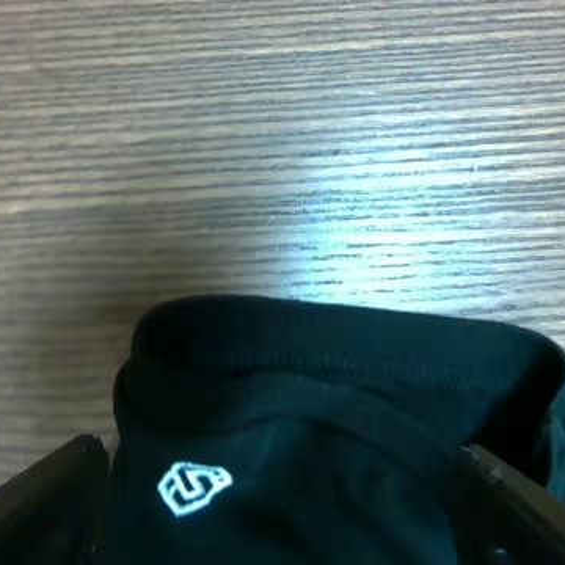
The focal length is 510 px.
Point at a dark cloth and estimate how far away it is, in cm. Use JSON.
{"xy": [324, 399], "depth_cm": 14.4}
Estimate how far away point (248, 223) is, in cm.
15.1
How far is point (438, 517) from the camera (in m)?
0.143
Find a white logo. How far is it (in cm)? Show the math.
Location: (192, 484)
Edges: (166, 505), (212, 466)
Size in pixels = sqrt((212 - 166)**2 + (505 - 466)**2) = 60 px
True size ~ 1.5 cm
Depth = focal length * true size / size in pixels = 510 * 1.5 / 60 = 12.8 cm
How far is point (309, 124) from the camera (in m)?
0.152
